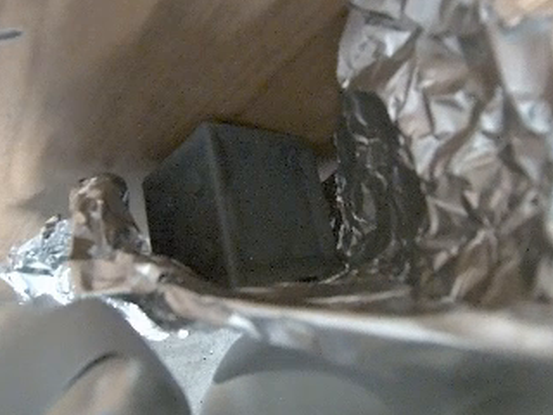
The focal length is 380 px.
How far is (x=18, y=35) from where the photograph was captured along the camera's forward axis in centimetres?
8.3

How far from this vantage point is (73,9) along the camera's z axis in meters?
0.078

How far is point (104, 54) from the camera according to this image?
0.091 metres

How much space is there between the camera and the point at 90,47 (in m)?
0.089

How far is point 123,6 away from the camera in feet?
0.260

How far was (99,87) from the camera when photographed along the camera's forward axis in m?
0.102

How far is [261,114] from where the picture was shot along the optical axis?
114 mm

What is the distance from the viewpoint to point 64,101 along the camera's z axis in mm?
106

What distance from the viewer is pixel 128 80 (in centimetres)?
10.1
